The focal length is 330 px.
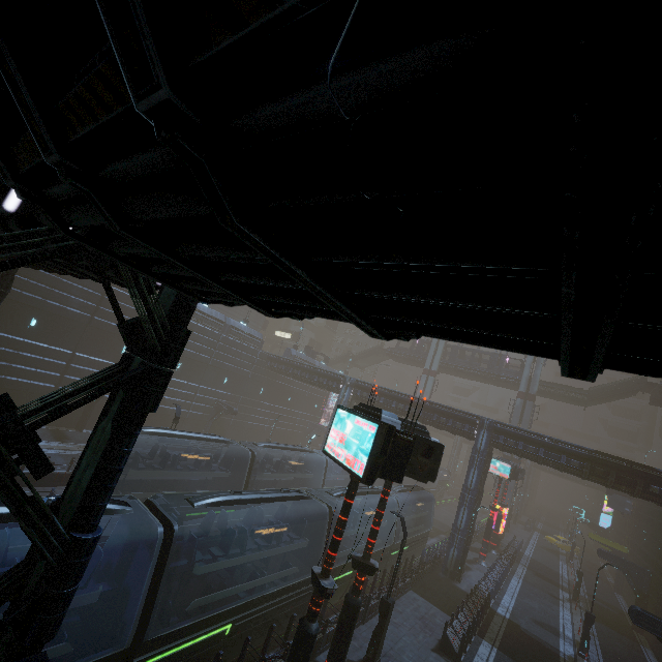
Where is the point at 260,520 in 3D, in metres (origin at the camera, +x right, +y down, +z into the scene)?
(-2.96, 7.93, 13.82)

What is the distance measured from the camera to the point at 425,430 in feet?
36.2

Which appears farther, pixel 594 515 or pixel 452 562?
pixel 594 515

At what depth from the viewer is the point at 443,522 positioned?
1756 inches

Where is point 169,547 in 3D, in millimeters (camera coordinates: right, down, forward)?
(-4436, 5938, 9070)

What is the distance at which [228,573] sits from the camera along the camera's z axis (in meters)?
13.0

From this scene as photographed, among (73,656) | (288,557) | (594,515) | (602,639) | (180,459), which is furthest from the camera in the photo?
(594,515)

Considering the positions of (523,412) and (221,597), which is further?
(523,412)

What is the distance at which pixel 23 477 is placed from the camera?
12.5 ft

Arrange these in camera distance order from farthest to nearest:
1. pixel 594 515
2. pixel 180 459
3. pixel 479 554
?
pixel 594 515 → pixel 479 554 → pixel 180 459

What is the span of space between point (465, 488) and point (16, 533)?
88.0ft

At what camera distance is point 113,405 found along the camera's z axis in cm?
494

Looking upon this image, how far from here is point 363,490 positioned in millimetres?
19234

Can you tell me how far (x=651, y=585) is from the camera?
27.6 m

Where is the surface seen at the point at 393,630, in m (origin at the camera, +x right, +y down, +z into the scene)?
(3.05, 14.60, 16.14)

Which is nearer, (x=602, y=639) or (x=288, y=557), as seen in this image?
(x=288, y=557)

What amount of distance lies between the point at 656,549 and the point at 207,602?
38.9 m

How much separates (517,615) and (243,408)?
31.5 meters

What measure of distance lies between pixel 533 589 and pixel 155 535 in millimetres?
34151

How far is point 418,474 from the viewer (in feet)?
34.9

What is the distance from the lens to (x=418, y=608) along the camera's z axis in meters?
18.9

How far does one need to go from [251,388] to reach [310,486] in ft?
60.3

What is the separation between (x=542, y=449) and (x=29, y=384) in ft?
125
